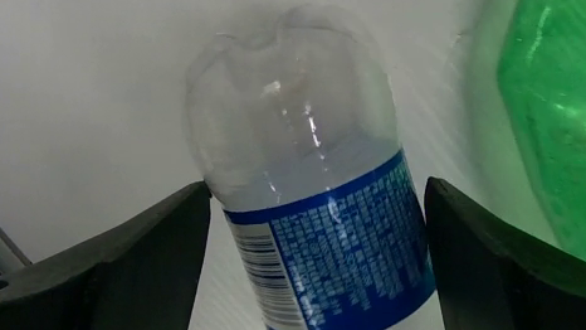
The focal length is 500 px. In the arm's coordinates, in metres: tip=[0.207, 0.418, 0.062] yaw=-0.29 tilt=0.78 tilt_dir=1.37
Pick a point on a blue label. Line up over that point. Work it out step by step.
Blue label: at (336, 261)
Where the gripper would land: (316, 191)
Error right in the image ≈ 0.009 m
Error up in the image ≈ -0.011 m
Image right, in the arm's axes = (cos(yaw), sin(yaw)) = (cos(-0.29), sin(-0.29)) = (0.958, -0.286)
Image up, in the arm's axes = (-sin(yaw), cos(yaw)) = (0.286, 0.958)
Move = error right * image right + error up * image up = 0.009 * (0.958, -0.286) + (-0.011) * (0.286, 0.958) = (0.005, -0.013) m
Target = tip + move = (0.207, 0.418) + (0.005, -0.013) = (0.212, 0.405) m
Distance to move = sqrt(0.005^2 + (-0.013)^2) = 0.014 m
Lined up before the move (within 0.02 m)? 0.014 < 0.02, so yes
